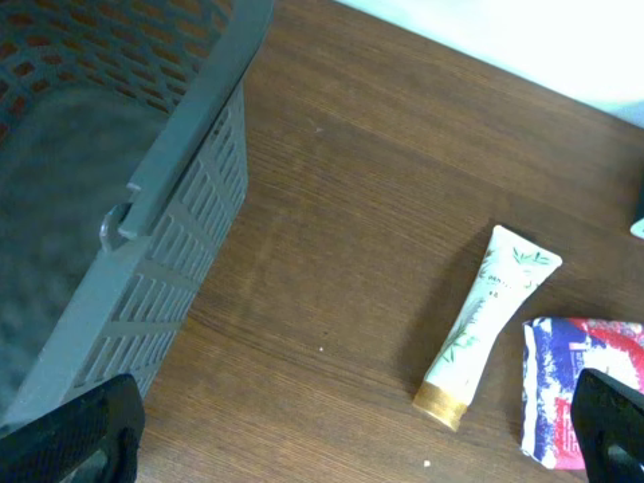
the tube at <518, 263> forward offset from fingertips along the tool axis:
13.0in.
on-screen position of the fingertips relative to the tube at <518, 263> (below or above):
Below.
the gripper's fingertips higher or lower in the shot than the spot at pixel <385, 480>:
Higher.
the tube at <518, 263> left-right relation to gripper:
Right.
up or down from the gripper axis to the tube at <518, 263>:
Down.
